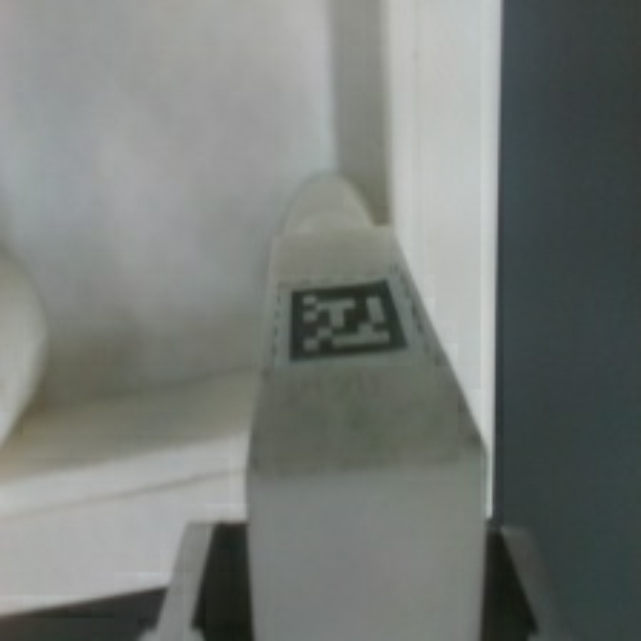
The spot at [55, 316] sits 15.3 centimetres from the camera.
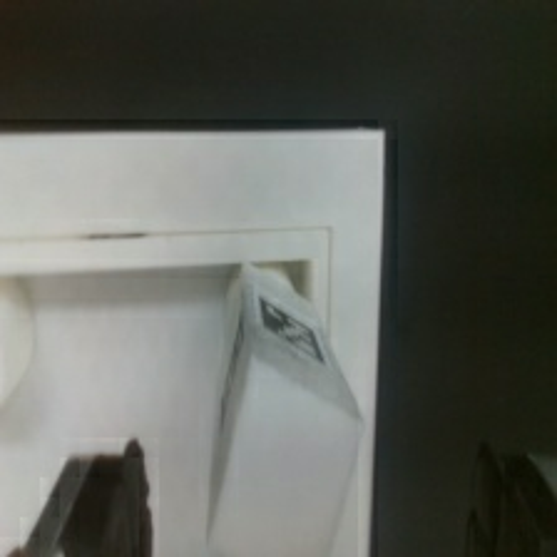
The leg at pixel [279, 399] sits 9.4 centimetres from the camera.
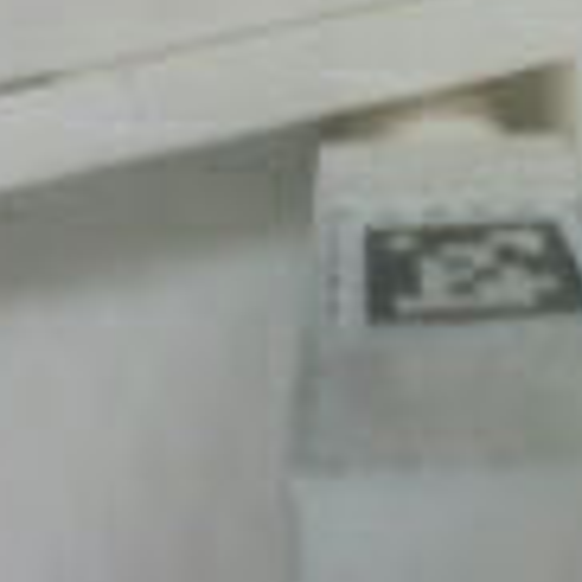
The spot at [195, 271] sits 15.5 centimetres from the camera.
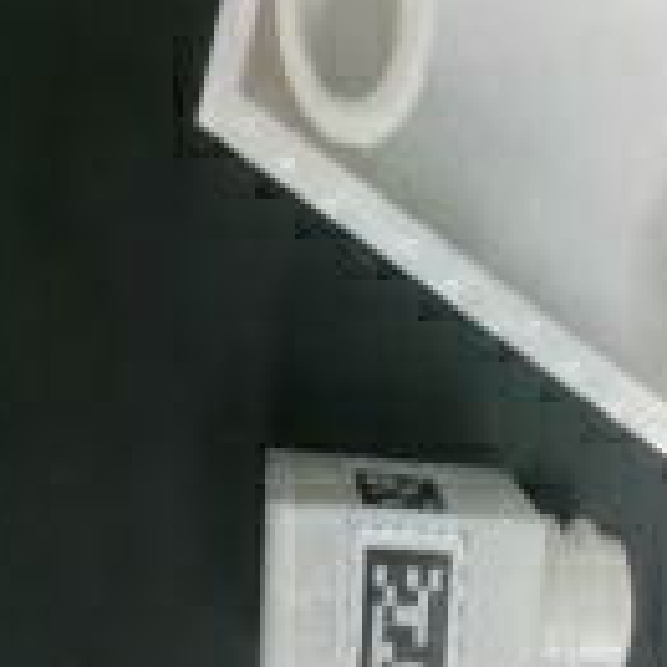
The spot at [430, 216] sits 19.8 centimetres from the camera.
